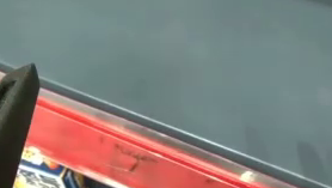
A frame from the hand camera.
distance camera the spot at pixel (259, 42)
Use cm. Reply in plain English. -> Estimated at 27.3 centimetres.
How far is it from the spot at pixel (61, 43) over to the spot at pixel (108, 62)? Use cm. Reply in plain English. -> Straight line: 3.7 centimetres.
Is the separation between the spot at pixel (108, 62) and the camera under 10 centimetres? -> Nope
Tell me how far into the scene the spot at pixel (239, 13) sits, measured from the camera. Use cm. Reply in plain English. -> Roughly 28.9 centimetres from the viewpoint.
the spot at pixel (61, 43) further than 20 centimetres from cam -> Yep
